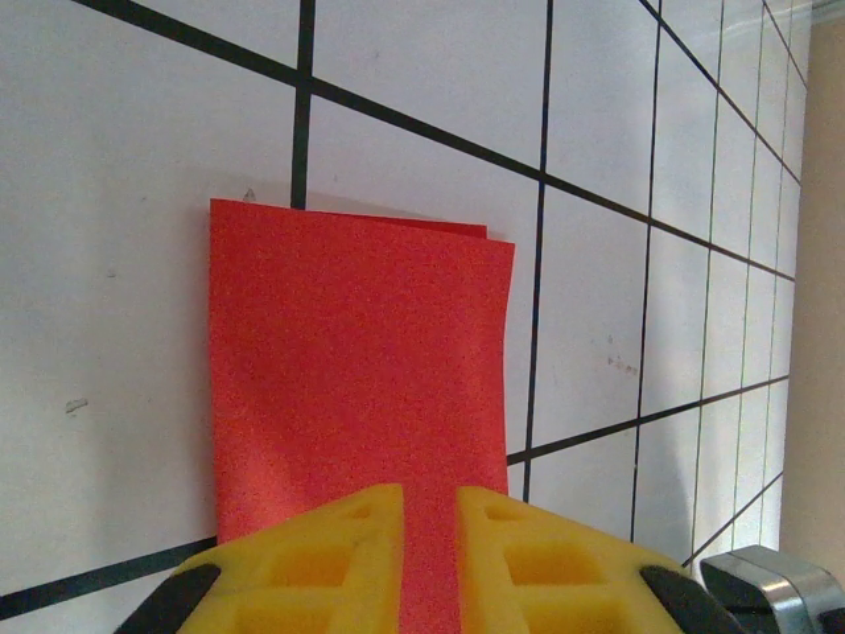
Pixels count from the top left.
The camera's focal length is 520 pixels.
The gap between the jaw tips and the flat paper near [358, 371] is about 0.05 m.
